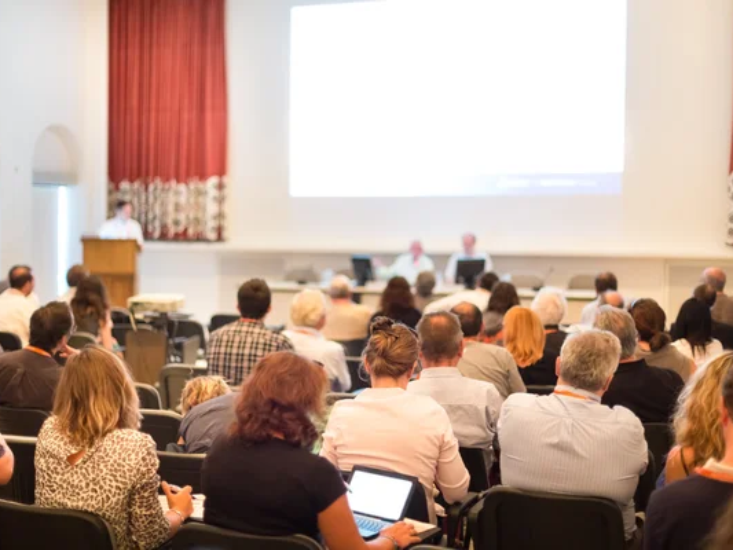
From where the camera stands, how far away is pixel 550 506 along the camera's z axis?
2797 mm

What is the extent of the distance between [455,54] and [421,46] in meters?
0.42

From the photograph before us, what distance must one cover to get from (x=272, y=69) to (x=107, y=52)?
86.8 inches

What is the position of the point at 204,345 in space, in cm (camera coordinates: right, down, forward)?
(-148, 65, 867)

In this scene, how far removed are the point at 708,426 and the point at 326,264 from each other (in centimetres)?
896

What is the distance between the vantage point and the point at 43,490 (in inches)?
109

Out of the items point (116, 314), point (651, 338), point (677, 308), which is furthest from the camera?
point (677, 308)

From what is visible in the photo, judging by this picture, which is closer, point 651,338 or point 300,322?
point 651,338

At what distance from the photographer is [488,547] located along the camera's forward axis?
2.92 meters

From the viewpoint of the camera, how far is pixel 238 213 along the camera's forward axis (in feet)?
39.3

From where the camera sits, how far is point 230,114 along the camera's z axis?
11.9 m

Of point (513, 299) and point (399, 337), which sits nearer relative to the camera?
point (399, 337)

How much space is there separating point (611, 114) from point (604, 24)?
3.18 ft

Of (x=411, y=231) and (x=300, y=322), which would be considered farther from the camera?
(x=411, y=231)

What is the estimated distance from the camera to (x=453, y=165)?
1078 centimetres

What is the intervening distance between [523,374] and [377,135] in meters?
6.46

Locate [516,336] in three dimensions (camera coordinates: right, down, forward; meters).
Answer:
(0.79, 0.32, 4.97)

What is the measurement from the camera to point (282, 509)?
2425 millimetres

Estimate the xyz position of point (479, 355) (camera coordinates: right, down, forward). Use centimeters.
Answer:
(52, 37, 437)

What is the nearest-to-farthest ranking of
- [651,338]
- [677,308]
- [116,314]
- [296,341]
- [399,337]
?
[399,337] → [651,338] → [296,341] → [116,314] → [677,308]

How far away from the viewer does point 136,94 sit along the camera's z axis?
12.1 metres

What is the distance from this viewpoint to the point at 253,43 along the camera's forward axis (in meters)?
11.7

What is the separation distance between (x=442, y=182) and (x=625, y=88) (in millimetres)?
2245
